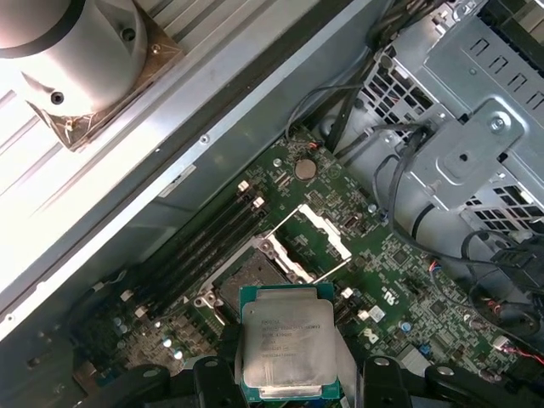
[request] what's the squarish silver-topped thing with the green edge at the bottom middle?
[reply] It's a computer processor (CPU) with a metal lid.
[request] I'd like to know which is nearer the camera: the point at column 305, row 287 or the point at column 404, row 242.
[reply] point at column 305, row 287
[request] Between the point at column 245, row 75 and the point at column 396, row 252, what's closest to the camera?
[reply] point at column 245, row 75
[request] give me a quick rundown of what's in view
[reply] A wrist or gripper camera is looking down into a metal computer case with a green motherboard inside. Black gripper fingers at the bottom hold a processor with a silver metal lid near the open socket. Cables and perforated metal panels are on the right, and part of a light-coloured machine sits on a metal surface at the upper left.
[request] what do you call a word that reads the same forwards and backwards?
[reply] It's called a palindrome.
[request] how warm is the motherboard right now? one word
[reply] Unknown
[request] Of the point at column 51, row 257 and the point at column 332, row 239, which lies nearer to the camera?
[reply] point at column 51, row 257
